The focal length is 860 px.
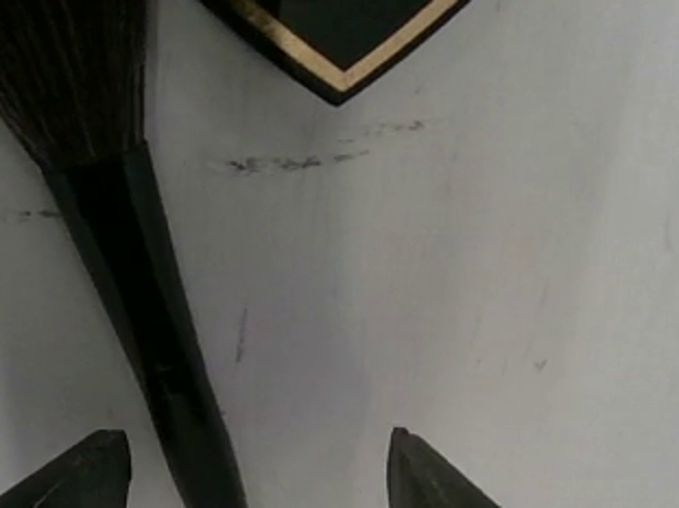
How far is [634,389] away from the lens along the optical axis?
0.624 ft

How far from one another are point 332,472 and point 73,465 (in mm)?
67

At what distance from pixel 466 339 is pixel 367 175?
4.2 cm

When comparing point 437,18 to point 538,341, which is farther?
point 538,341

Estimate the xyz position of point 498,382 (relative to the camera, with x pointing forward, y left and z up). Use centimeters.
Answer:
(17.5, -3.2, -2.6)

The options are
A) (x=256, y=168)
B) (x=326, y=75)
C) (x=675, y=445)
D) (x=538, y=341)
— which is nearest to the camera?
(x=326, y=75)

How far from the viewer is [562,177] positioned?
0.518 ft

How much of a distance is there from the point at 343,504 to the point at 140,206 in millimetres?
83

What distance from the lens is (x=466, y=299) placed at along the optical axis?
0.16 metres

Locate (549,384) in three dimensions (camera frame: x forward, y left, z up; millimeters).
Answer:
(180, -44, -28)

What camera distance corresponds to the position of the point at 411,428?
173 mm

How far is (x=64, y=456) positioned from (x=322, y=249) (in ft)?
0.18

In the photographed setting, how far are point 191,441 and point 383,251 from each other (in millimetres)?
48

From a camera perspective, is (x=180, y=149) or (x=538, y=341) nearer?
(x=180, y=149)

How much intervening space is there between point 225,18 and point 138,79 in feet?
0.07

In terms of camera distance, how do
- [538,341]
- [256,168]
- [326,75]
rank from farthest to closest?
1. [538,341]
2. [256,168]
3. [326,75]

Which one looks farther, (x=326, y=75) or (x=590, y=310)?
(x=590, y=310)

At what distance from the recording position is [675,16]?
0.496 feet

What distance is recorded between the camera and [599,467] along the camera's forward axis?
19.8 centimetres

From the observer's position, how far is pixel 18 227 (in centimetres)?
12.7

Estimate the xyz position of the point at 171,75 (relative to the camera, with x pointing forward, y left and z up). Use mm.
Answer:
(126, 24, 26)

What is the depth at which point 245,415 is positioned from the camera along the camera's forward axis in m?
0.16

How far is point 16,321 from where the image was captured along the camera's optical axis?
0.13 meters
